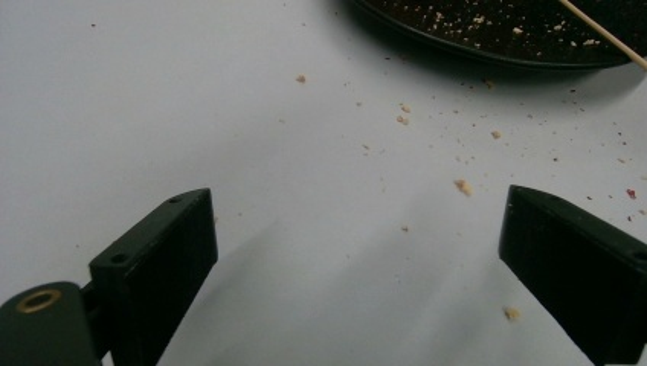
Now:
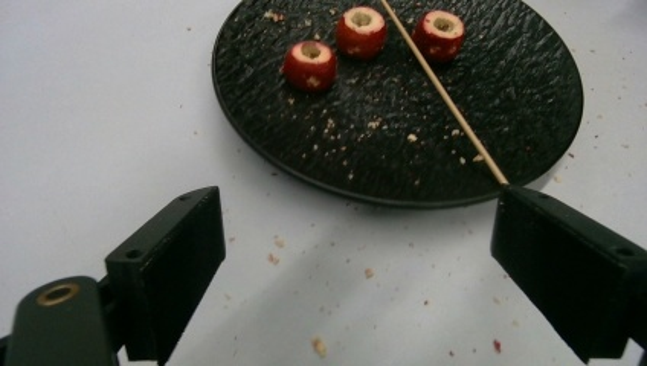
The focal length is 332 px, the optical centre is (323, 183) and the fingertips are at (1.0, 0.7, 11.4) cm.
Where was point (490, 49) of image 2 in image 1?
out of view
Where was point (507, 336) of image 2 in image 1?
[637, 187]
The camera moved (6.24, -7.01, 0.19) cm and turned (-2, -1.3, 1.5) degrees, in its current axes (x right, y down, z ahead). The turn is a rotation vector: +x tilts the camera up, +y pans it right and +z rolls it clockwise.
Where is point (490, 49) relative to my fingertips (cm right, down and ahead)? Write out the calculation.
Same point in image 1: out of view, so can't triangulate
Depth ~ 21.0 cm
Right of the camera = (x - centre x) * depth / focal length = (490 - 323) * 21.0 / 332 = 10.6 cm
Down from the camera = (y - centre y) * depth / focal length = (49 - 183) * 21.0 / 332 = -8.5 cm
Offset = (right, down, depth) - fingertips = (10.6, -8.5, 21.0) - (1.0, 0.7, 11.4) = (9.6, -9.2, 9.6) cm
If I closed now, would that point be between the fingertips? no
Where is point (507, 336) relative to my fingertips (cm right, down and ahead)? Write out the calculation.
Same point in image 1: (637, 187)
Lens distortion: small
Without the rotation = (637, 187) rotated by (2, 1.3, -1.5) degrees = (652, 167)
Parallax in y = 167 - 336 = -169 px
Pixels from centre = 167 - 183 = -16 px
Depth = (focal length * move down - pixels from centre * move ahead) / parallax = (332 * (-7.01) - (-16) * 0.19) / (-169) = (-2327.32 - (-3.04)) / (-169) = -2324.28 / (-169) = 13.8 cm
Right of the camera = (x - centre x) * depth / focal length = (507 - 323) * 13.8 / 332 = 7.6 cm
Down from the camera = (y - centre y) * depth / focal length = (336 - 183) * 13.8 / 332 = 6.4 cm
Offset = (right, down, depth) - fingertips = (7.6, 6.4, 13.8) - (1.0, 0.7, 11.4) = (6.6, 5.7, 2.4) cm
If I closed now, would that point be between the fingertips? no
